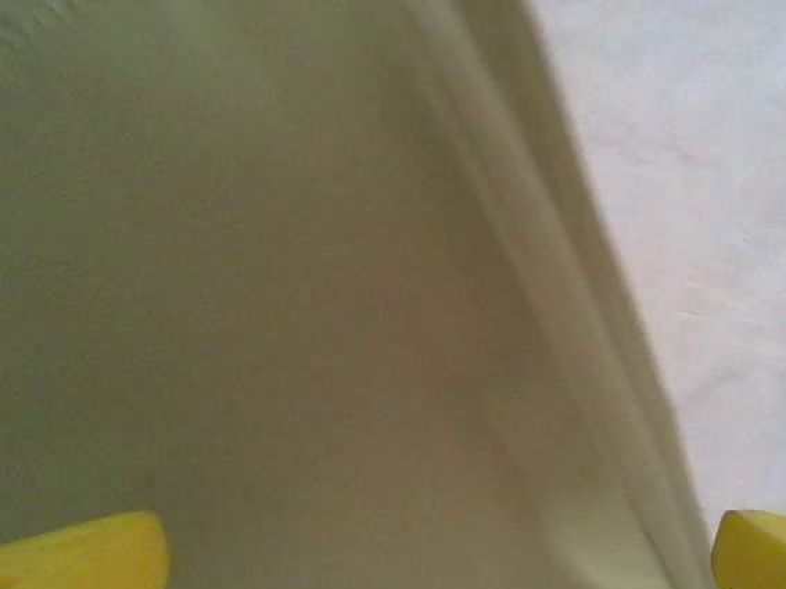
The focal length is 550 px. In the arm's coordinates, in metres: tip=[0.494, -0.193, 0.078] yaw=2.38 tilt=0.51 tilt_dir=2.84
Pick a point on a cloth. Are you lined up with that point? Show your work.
Cloth: pixel (322, 324)
Spot straight below the gripper: (345, 431)
Error right in the picture: about -0.005 m
Error up in the picture: about 0.028 m
Picture right, in the arm's axes = (cos(yaw), sin(yaw)) = (cos(2.38), sin(2.38)) = (-0.724, 0.690)
Picture up, in the arm's axes = (-sin(yaw), cos(yaw)) = (-0.690, -0.724)
Move = error right * picture right + error up * picture up = -0.005 * (-0.724, 0.690) + 0.028 * (-0.690, -0.724) = (-0.016, -0.024) m
New position = tip + move = (0.494, -0.193) + (-0.016, -0.024) = (0.478, -0.217) m
Distance to move = sqrt((-0.016)^2 + (-0.024)^2) = 0.029 m
Lined up (within 0.02 m)? 0.029 >= 0.02, so no
